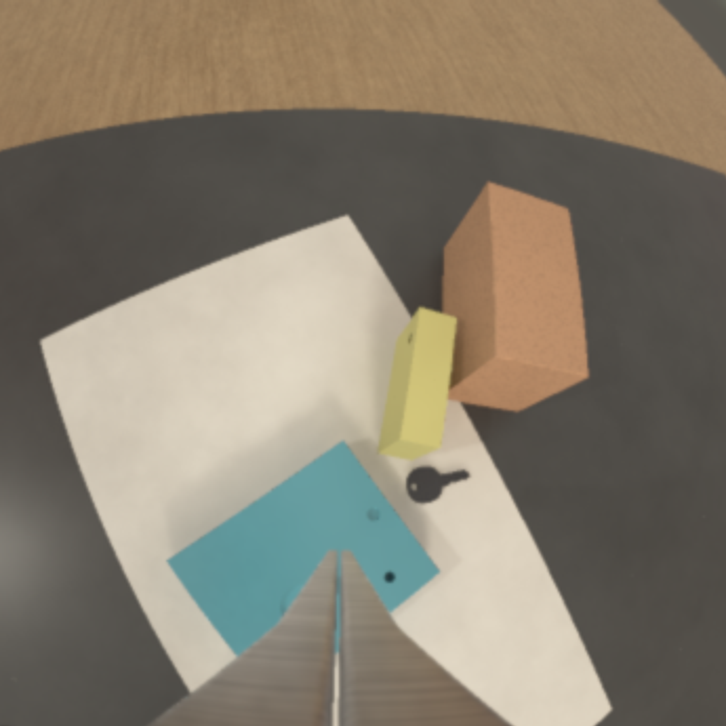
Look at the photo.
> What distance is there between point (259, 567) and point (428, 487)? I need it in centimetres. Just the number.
10
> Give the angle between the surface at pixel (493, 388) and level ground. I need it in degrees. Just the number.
90
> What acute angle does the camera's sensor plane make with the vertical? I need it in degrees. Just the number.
67
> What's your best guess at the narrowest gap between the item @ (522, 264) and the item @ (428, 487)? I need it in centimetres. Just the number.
4
